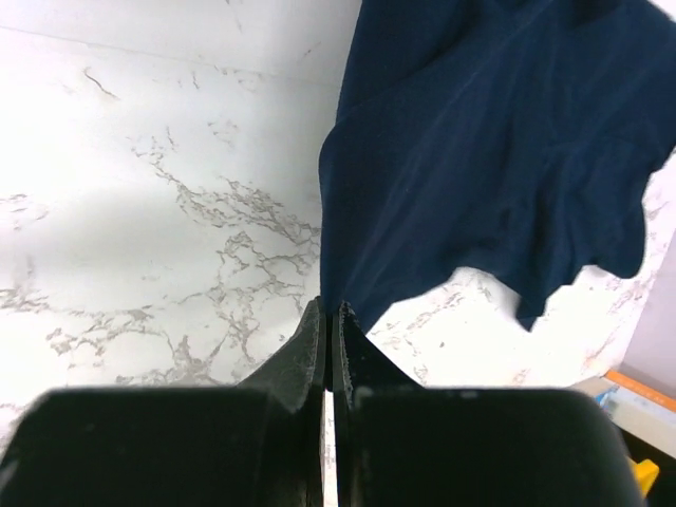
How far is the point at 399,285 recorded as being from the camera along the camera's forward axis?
0.27m

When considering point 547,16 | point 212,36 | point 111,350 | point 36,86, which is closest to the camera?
point 36,86

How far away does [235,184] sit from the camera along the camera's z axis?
0.20 meters

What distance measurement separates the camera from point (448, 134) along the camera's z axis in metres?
0.24

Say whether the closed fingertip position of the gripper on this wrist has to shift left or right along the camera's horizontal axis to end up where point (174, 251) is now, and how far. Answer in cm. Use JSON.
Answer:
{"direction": "left", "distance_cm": 7.3}

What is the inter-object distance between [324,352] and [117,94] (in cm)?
13.3

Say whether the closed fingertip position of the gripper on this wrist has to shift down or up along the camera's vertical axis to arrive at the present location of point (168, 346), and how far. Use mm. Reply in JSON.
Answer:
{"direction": "down", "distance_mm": 25}

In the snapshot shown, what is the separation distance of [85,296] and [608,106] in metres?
0.36

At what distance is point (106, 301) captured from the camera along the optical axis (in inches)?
7.16

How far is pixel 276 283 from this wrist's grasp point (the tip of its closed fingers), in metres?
0.08

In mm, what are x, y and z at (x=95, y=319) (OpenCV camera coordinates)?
(-107, 29, 182)

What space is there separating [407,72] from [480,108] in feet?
0.26

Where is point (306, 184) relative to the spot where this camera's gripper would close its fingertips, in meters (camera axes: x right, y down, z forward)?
(-0.013, -0.057, 0.066)

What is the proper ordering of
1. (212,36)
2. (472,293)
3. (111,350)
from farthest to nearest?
1. (472,293)
2. (111,350)
3. (212,36)

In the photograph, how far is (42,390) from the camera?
7.10 inches

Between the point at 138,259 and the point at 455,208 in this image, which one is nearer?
the point at 138,259

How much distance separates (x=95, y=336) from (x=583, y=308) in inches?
18.04

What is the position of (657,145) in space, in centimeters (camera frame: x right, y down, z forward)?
(28.3, -9.6, 36.0)

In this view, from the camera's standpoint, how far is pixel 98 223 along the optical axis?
170 millimetres

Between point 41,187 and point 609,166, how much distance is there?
1.302 feet

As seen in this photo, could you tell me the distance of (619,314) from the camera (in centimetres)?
50.5

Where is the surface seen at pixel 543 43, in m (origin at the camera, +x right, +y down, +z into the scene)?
(0.130, -0.132, 0.256)

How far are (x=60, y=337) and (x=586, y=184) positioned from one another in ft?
1.24

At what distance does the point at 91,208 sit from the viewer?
16.7cm

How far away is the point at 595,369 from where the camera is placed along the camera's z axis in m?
0.52

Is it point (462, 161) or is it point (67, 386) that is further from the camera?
point (462, 161)

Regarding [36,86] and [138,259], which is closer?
[36,86]
